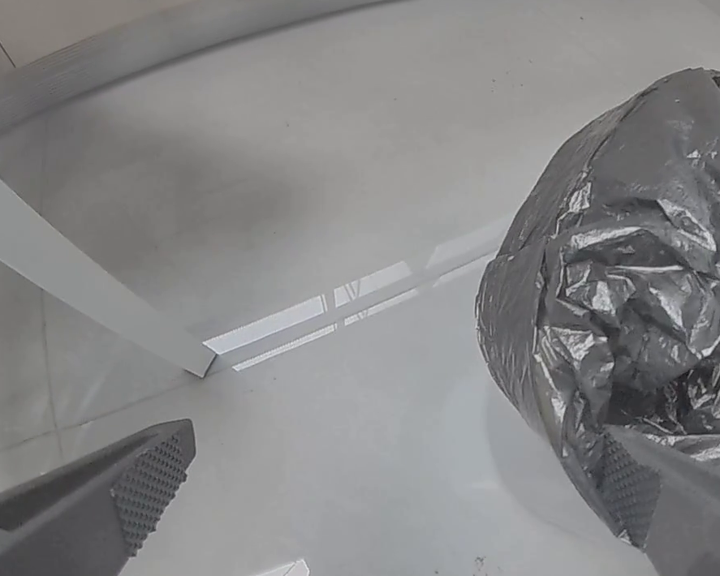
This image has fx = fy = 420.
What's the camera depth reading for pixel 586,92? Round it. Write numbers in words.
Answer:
Fifty centimetres
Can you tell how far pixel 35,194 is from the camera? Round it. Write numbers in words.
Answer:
Forty-five centimetres
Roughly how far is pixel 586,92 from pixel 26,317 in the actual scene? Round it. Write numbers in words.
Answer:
Seventy-five centimetres
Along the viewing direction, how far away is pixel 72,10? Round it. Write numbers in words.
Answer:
Thirty-seven centimetres
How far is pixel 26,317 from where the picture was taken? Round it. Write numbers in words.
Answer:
Thirty-nine centimetres
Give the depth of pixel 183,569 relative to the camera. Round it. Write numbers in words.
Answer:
Thirty centimetres
